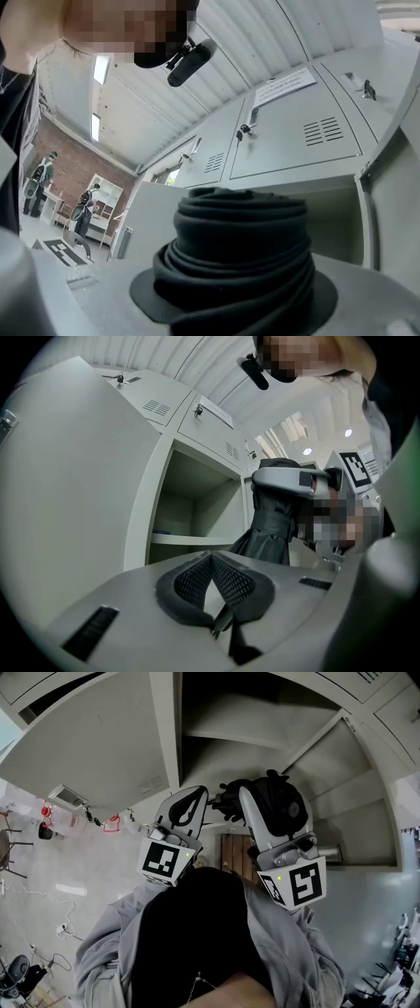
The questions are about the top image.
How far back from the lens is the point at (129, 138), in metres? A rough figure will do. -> Roughly 3.15 metres from the viewpoint.
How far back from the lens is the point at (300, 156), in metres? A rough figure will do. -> Roughly 0.20 metres from the viewpoint.
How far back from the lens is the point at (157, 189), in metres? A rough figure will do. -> Roughly 0.38 metres from the viewpoint.
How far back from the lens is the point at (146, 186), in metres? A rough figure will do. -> Roughly 0.40 metres from the viewpoint.
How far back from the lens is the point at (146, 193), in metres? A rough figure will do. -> Roughly 0.38 metres from the viewpoint.
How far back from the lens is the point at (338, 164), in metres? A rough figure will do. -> Roughly 0.14 metres from the viewpoint.
